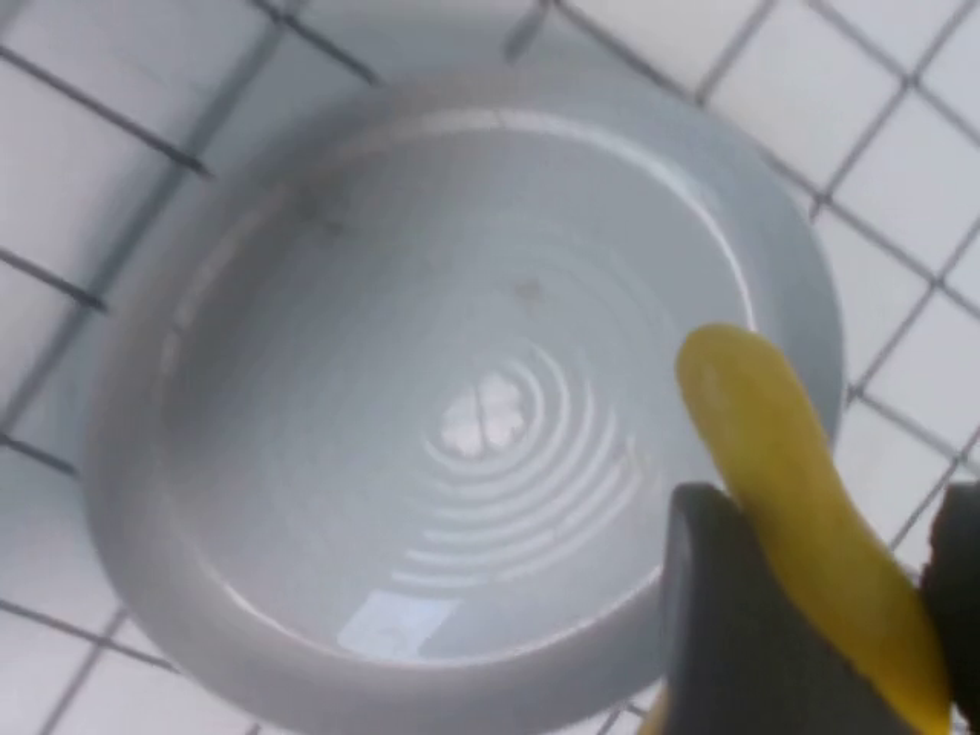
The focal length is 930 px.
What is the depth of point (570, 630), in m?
0.263
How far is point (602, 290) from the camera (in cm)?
24.0
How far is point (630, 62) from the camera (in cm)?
23.0
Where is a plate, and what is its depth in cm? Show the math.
Pixel: (307, 382)
Endpoints: (231, 702), (670, 97)
Apparent span = √((670 - 231)² + (702 - 97)²) = 747 px
Actual span ≈ 18.2 cm
Depth = focal length × actual span / apparent span = 930 × 18.2 / 747 = 22.7 cm
